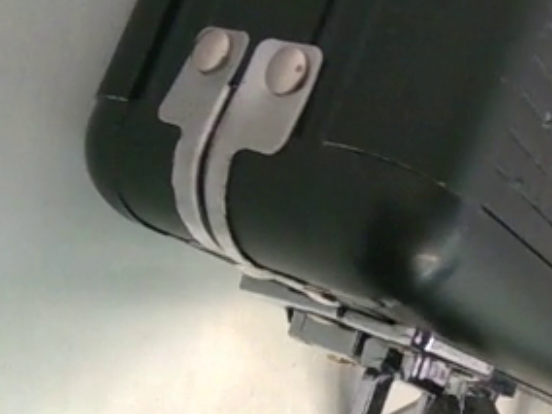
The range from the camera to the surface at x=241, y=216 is 4.2 inches.
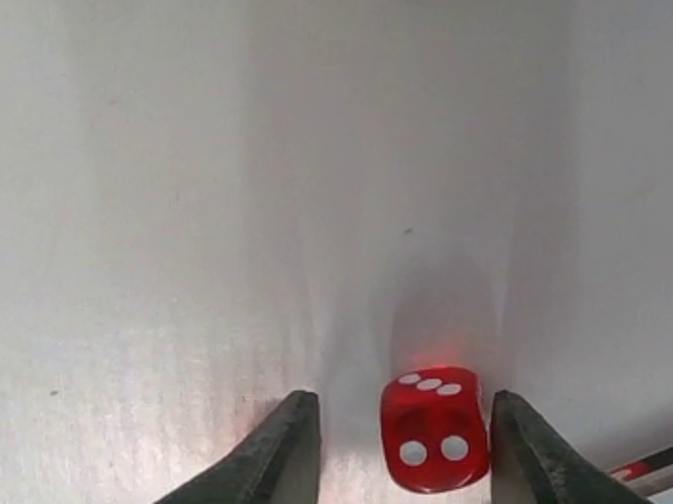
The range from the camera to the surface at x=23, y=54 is 6.0 inches.
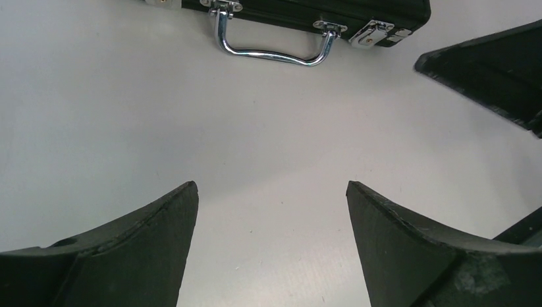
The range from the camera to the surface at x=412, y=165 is 12.4 inches.
